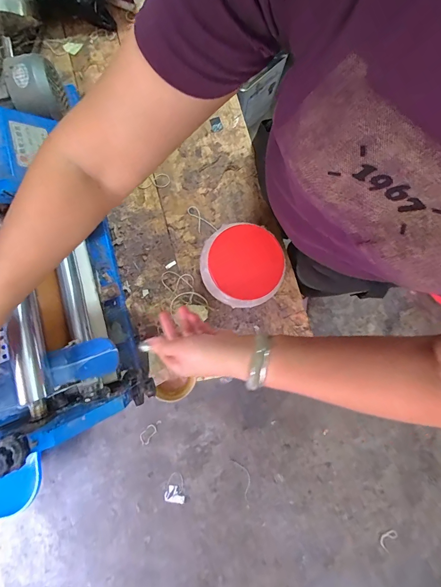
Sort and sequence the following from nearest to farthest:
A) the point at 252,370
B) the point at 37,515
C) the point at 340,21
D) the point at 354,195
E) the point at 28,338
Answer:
the point at 340,21 < the point at 354,195 < the point at 252,370 < the point at 28,338 < the point at 37,515

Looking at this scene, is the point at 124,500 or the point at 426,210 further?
the point at 124,500

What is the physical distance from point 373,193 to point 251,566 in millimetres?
1532

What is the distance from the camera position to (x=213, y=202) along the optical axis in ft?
2.182

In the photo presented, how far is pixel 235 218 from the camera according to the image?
66.2 cm

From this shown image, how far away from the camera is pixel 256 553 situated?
1350 millimetres

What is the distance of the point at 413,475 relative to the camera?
1.409m

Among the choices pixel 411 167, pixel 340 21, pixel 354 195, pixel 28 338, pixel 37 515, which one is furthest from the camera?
pixel 37 515

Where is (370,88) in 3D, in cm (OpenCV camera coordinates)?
(8.8, -12.2, 17.5)

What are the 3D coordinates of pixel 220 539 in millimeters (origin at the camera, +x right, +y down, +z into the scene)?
(-8, 892, 1350)

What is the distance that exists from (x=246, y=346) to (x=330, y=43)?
0.309 metres

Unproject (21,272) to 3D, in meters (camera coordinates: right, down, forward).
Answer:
(-0.206, -0.026, 0.315)

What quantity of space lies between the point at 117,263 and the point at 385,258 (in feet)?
1.749

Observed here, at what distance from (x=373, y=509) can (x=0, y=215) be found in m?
1.570

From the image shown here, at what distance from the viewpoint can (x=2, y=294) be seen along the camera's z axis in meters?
0.326

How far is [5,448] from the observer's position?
15.11 inches

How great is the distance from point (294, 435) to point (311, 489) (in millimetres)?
197

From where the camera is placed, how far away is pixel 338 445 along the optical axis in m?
1.385

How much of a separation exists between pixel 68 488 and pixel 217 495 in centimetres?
58.2

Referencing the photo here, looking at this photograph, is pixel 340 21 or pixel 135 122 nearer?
pixel 340 21

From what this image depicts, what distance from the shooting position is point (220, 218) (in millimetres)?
664

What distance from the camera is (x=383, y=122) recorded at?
7.23 inches

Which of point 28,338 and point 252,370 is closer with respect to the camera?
point 252,370
